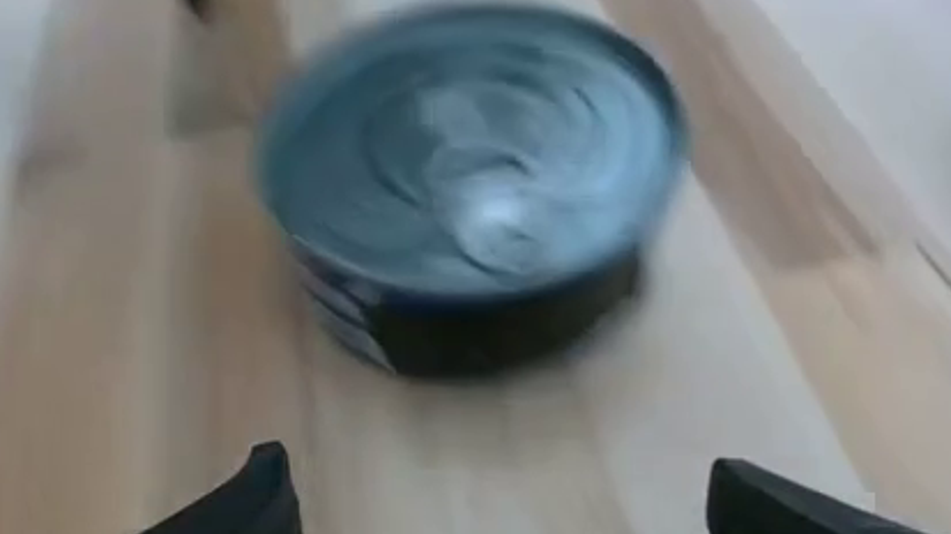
For the fingertips to be even with the can at (x=475, y=134), the arm must advance 59 mm.
Going by the hand-eye camera, the hand must shift toward the can at (x=475, y=134) up.
The left/right displacement of the can at (x=475, y=134) relative to the tool tip is 4 mm left.
